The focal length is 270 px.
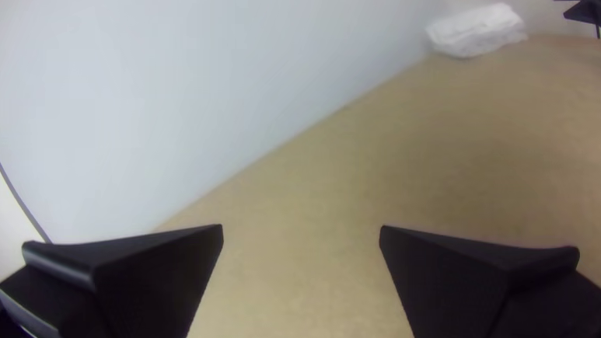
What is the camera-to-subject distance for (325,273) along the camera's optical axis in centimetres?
21.9

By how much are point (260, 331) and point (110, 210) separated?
68.9 centimetres

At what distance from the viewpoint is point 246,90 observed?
703 mm

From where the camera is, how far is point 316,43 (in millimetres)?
740

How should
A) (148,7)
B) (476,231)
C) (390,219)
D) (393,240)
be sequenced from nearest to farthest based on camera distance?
1. (393,240)
2. (476,231)
3. (390,219)
4. (148,7)

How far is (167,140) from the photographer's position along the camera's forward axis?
657mm

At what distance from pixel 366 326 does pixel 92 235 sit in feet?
2.761

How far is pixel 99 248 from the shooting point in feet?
0.170

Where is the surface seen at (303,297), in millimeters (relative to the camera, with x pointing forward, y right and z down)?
(207, 3, 107)

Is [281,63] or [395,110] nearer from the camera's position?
[395,110]

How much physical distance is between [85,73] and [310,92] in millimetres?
665

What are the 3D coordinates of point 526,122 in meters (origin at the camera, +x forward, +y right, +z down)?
(0.240, 0.280, -0.056)

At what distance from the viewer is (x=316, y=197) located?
0.319m

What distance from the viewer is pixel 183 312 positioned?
0.234 feet

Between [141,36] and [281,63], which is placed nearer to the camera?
[141,36]

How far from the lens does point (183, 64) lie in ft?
2.025

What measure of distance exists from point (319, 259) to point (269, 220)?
0.106m

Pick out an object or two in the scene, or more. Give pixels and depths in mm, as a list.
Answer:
- white cloth (473, 29): 511 mm
